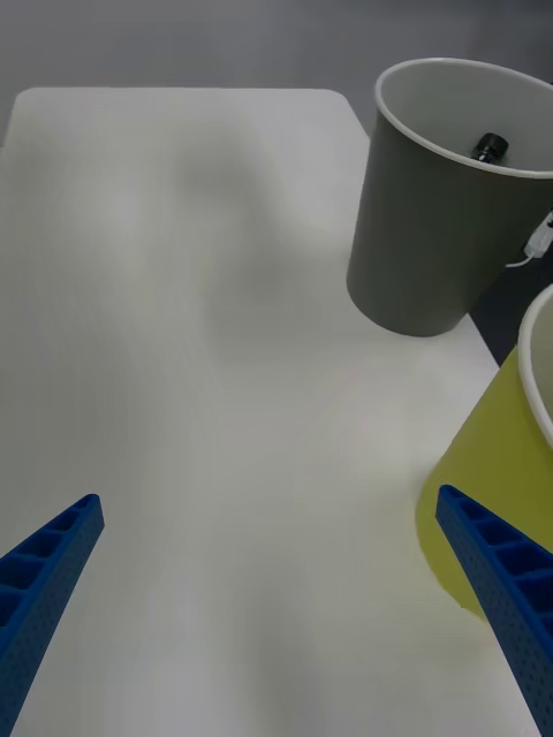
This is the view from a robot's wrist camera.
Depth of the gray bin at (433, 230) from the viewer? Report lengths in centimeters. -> 41.1 centimeters.
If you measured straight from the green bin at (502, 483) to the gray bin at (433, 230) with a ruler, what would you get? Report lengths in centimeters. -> 24.4 centimeters.
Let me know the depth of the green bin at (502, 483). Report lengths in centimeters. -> 26.3 centimeters.
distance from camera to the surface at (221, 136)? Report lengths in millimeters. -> 768 millimeters.
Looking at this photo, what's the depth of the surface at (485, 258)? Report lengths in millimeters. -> 429 millimeters.
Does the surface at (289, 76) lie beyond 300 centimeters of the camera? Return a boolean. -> False
